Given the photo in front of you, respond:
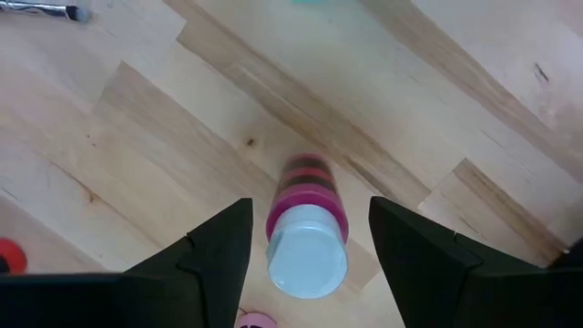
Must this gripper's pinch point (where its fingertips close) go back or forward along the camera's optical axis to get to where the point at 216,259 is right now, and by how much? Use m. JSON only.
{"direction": "back", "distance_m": 0.043}

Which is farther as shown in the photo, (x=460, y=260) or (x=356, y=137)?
(x=356, y=137)

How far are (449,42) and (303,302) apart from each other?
0.642 feet

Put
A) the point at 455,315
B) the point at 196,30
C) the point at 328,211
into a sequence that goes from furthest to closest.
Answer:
1. the point at 196,30
2. the point at 328,211
3. the point at 455,315

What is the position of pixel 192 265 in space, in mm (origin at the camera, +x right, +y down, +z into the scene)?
(-20, 21, 60)

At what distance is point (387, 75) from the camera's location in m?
0.177

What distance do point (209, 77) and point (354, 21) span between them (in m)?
0.093

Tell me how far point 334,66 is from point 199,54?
8.2cm

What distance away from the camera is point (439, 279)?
68 mm

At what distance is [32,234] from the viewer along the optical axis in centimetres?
21.5

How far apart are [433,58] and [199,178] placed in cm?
16.3

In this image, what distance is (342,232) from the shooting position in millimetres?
106

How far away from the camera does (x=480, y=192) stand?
0.190 metres

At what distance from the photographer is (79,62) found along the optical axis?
185 mm

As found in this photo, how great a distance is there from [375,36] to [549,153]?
13.1 cm

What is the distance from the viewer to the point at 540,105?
0.176 m

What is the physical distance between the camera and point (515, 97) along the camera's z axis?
6.90 inches

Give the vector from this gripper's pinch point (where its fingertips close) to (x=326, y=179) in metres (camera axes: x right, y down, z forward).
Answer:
(0.007, -0.010, 0.035)

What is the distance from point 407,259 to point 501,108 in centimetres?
14.8

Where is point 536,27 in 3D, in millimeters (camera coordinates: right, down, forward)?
(140, -77, 166)

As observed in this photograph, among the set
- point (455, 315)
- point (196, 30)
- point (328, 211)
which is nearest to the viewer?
point (455, 315)

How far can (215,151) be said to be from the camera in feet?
0.634

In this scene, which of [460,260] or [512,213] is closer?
[460,260]

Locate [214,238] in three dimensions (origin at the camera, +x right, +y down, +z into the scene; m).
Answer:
(-0.018, 0.018, 0.072)

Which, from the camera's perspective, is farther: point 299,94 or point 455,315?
point 299,94

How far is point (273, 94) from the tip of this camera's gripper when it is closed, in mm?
98

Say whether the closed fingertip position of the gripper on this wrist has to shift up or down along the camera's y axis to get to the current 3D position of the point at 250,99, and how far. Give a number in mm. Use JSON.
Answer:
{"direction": "up", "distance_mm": 58}
